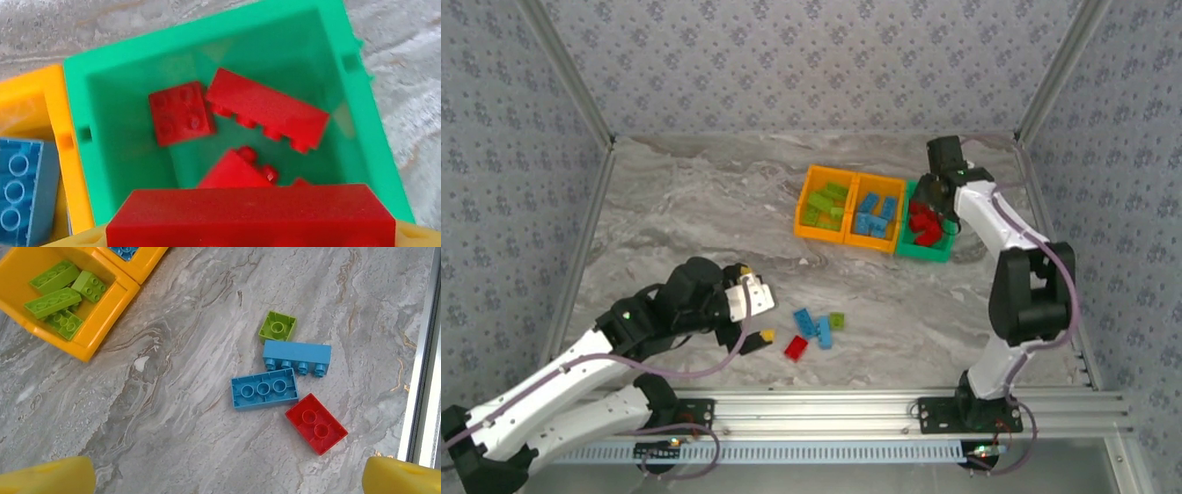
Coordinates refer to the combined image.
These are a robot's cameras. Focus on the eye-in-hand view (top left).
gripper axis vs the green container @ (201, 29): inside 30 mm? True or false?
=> False.
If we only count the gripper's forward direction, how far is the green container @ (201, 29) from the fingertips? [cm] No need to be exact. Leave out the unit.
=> 7
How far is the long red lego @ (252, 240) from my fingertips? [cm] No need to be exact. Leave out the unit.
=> 3
